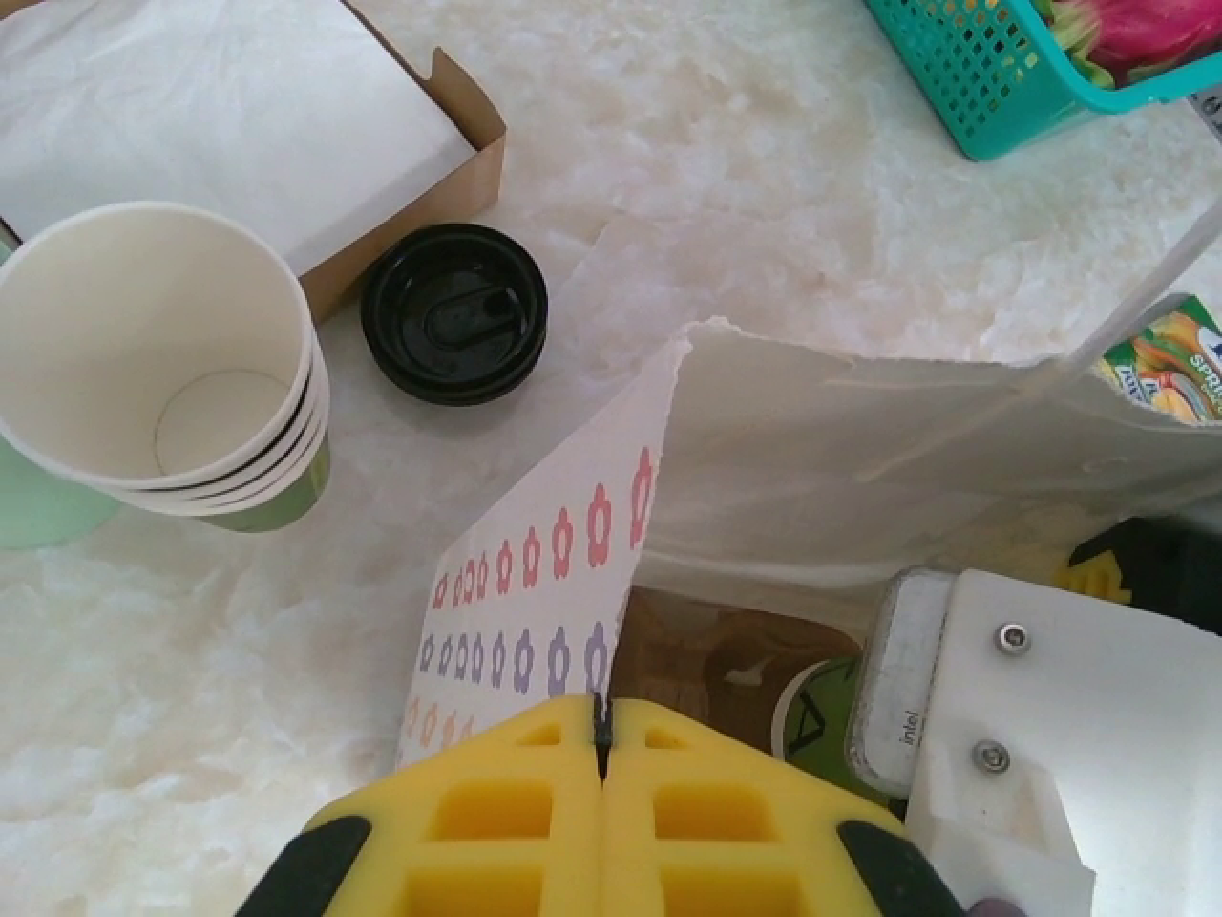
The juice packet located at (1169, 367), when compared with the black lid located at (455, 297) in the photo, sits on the right.
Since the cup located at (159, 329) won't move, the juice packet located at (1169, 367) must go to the left in the image to meet it.
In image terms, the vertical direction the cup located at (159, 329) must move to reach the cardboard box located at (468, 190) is up.
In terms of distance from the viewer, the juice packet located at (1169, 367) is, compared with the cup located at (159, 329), farther.
